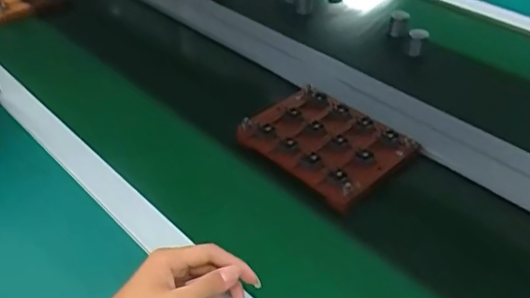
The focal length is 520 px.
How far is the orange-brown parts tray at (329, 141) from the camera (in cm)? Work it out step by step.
Edges: (236, 134), (420, 148)
Real size ≈ 24.3 cm
Apparent size = √((420 − 236)² + (148 − 134)²) = 185 px
Distance from the camera = focal length × real size / apparent size = 520 × 24.3 / 185 = 68.3 cm
